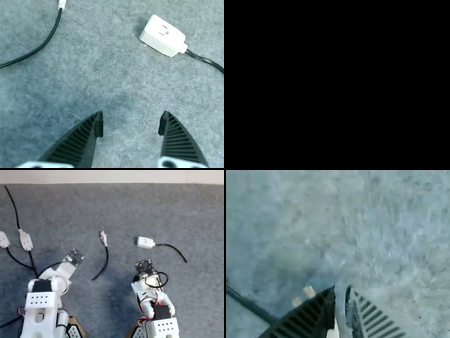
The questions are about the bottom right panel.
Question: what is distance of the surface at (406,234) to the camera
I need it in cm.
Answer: about 13.7 centimetres

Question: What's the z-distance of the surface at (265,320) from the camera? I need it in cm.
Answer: about 21.6 centimetres

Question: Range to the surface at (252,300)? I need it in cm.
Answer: about 21.5 centimetres

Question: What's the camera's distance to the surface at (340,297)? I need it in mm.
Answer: about 173 millimetres

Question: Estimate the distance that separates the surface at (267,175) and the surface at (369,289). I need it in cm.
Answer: about 9.1 centimetres

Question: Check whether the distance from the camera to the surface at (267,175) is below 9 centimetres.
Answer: nope

